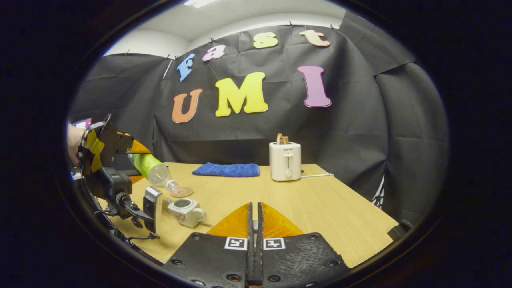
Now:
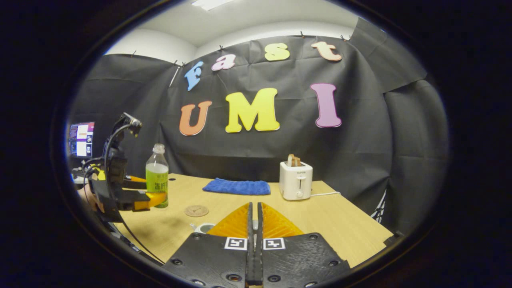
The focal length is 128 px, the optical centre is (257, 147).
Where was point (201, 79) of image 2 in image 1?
[192, 70]
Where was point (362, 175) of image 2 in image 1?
[357, 157]
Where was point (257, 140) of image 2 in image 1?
[246, 122]
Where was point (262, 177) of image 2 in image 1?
[253, 161]
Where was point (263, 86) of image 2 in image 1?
[251, 71]
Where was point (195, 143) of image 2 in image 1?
[187, 129]
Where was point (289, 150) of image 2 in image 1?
[278, 130]
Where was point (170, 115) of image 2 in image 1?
[163, 106]
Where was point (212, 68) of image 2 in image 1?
[202, 58]
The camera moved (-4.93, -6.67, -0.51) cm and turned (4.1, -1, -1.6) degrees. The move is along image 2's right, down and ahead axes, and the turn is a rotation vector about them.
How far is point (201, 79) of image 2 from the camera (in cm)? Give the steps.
In image 1: (192, 70)
Lens distortion: too large to triangulate
Depth by eye ~ 93.0 cm
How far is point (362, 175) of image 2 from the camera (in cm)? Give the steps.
In image 1: (357, 157)
Lens distortion: too large to triangulate
Depth by eye ~ 55.3 cm
